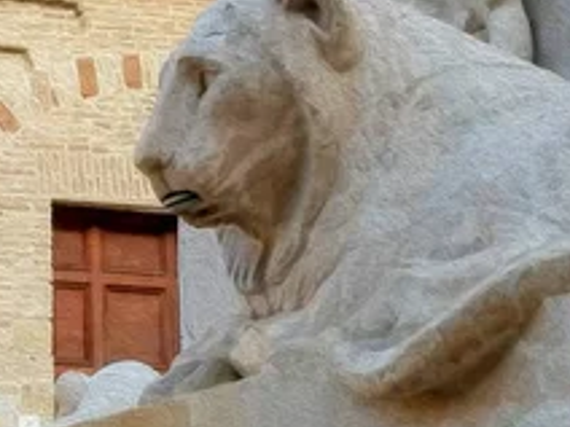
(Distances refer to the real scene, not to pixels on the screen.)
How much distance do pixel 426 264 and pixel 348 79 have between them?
52cm

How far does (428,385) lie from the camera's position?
3587 mm

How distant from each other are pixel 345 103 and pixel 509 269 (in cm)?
75

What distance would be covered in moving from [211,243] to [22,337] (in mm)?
8097

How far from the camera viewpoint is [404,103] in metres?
4.19

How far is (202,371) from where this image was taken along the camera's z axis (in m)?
4.43

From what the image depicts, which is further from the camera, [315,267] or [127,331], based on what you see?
[127,331]

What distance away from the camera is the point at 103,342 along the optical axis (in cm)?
1570

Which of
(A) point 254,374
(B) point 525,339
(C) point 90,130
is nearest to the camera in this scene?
(B) point 525,339

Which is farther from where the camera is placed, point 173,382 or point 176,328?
point 176,328

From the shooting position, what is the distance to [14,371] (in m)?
15.3

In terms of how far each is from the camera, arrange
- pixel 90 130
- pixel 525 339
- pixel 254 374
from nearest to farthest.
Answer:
pixel 525 339 < pixel 254 374 < pixel 90 130

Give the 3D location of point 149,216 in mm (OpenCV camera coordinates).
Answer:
(-828, 16, 16089)

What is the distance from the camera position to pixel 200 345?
450 cm

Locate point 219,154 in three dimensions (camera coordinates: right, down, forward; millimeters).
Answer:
(-107, -96, 4286)

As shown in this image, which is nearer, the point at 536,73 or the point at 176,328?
the point at 536,73

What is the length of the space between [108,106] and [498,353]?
12.5 meters

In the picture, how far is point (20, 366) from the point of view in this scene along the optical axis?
15.3 metres

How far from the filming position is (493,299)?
3.51 metres

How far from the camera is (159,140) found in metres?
4.34

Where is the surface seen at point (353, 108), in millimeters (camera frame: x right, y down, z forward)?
(109, -167, 4206)

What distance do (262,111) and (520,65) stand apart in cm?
42

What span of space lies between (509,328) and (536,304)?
50 mm
